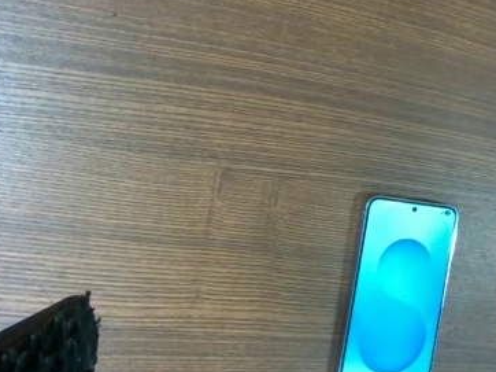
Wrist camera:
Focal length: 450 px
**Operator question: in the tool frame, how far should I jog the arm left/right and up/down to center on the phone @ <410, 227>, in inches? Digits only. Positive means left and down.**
-2.7, 3.9

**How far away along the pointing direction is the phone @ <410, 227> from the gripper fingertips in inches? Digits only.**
7.2

